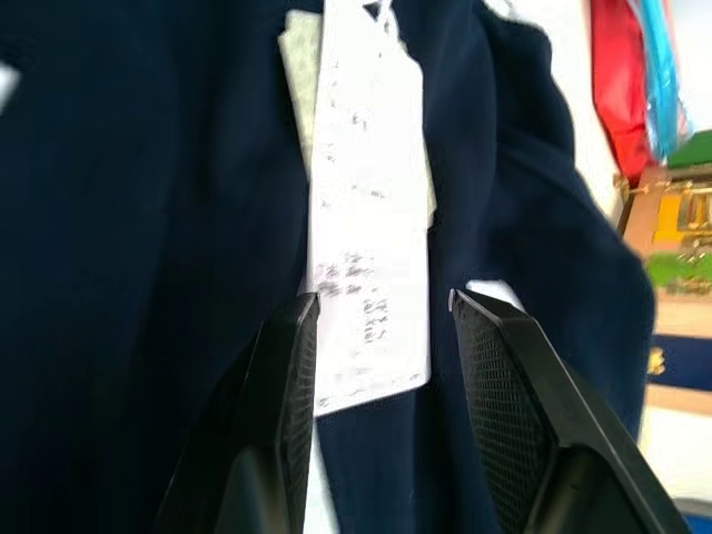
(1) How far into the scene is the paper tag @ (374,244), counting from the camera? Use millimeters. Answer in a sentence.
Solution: Relative to the camera, the paper tag @ (374,244) sits at a depth of 134 millimeters.
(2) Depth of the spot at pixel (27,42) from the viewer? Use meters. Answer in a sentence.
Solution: Measured from the camera, the spot at pixel (27,42) is 0.083 meters away.
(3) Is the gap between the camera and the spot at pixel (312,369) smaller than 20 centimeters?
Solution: yes
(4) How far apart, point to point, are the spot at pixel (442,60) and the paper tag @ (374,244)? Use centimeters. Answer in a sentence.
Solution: Measured point to point, the spot at pixel (442,60) and the paper tag @ (374,244) are 8.6 centimeters apart.
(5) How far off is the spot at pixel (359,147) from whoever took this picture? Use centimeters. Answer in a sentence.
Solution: The spot at pixel (359,147) lies at roughly 13.5 centimeters from the camera.
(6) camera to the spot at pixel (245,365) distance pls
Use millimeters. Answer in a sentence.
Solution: The camera is separated from the spot at pixel (245,365) by 68 millimeters.
